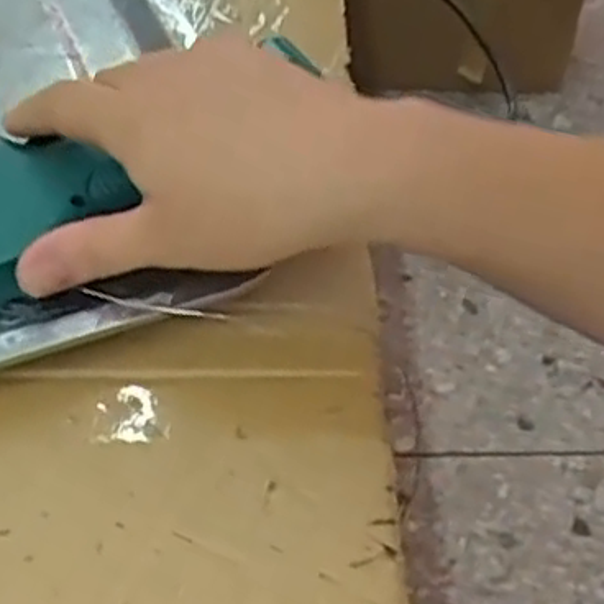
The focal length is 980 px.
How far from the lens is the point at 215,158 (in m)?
0.32

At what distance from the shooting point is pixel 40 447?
322 millimetres

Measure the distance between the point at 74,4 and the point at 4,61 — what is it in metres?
0.06

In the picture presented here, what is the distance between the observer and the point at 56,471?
1.036 ft

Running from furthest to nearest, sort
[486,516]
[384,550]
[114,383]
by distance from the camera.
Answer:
[486,516], [114,383], [384,550]

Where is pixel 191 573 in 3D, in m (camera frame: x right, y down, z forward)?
(-0.034, 0.083, 0.295)

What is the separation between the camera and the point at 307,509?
0.31 metres

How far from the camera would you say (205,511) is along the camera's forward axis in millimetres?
308

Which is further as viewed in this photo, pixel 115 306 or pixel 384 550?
pixel 115 306

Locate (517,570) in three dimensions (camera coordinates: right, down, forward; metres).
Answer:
(0.250, 0.315, 1.157)

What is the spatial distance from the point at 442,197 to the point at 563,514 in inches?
39.39

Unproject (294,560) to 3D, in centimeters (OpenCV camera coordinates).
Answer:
(-0.3, 8.0, 29.9)

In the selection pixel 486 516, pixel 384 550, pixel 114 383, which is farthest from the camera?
pixel 486 516

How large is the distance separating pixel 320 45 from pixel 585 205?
1.033 ft

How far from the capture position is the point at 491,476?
49.91 inches

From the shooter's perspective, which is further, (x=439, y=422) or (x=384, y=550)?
(x=439, y=422)

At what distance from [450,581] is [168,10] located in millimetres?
865

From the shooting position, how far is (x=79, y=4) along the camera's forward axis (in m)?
0.50

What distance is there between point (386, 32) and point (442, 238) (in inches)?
55.26

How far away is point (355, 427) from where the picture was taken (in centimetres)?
33.2

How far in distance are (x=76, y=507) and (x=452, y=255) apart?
0.15m

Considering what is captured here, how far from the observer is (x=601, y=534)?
120.8 centimetres
